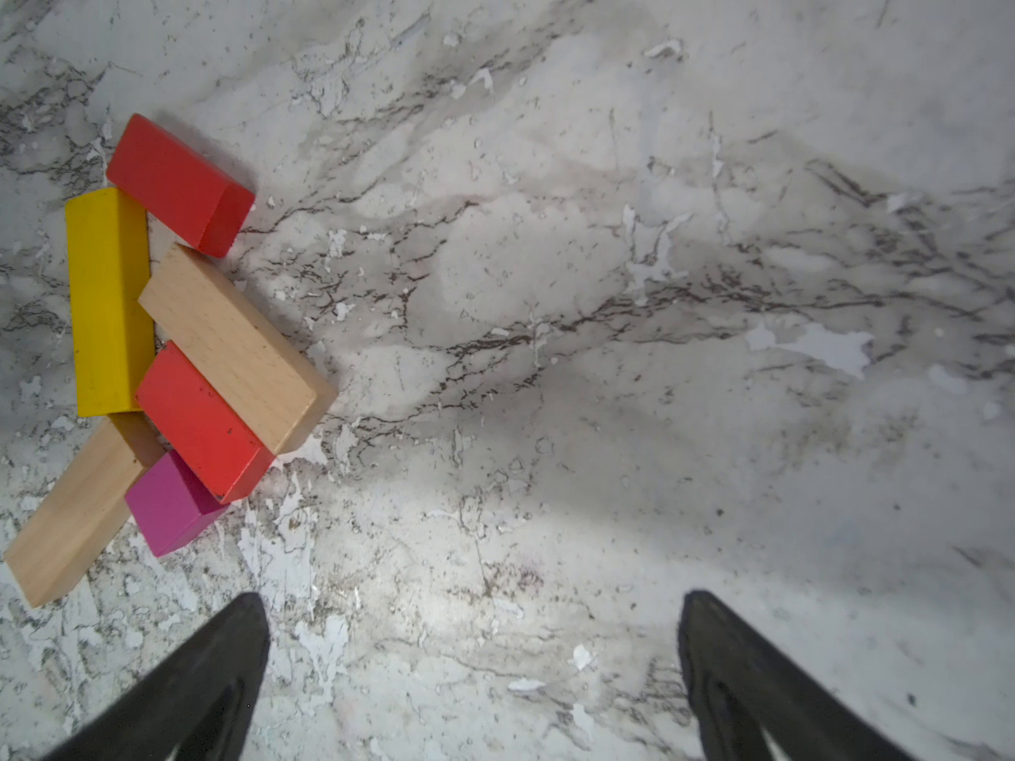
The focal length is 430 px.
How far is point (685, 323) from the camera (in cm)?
13.9
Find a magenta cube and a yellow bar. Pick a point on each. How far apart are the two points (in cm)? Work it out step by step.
Magenta cube: at (173, 505), depth: about 17.3 cm
Yellow bar: at (105, 217), depth: about 18.5 cm
Difference across the image: about 11.9 cm
Depth difference = 18.5 - 17.3 = 1.2 cm
Straight-line distance = sqrt(difference across the image^2 + depth difference^2) = sqrt(11.9^2 + 1.2^2) = 12.0 cm
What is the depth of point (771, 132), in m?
0.13
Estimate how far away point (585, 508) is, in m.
0.15
